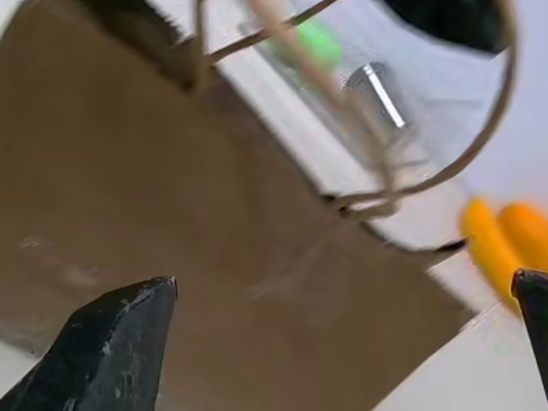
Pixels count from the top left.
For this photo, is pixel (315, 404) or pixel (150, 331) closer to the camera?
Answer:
pixel (150, 331)
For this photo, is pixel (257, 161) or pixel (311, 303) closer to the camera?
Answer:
pixel (257, 161)
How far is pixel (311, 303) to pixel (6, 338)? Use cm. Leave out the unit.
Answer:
12.8
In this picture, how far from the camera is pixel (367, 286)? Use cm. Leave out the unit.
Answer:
21.7
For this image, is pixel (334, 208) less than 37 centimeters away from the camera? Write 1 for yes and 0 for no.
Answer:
1
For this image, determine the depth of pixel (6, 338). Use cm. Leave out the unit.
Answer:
22.4
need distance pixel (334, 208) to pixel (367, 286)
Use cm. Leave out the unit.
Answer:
3.9
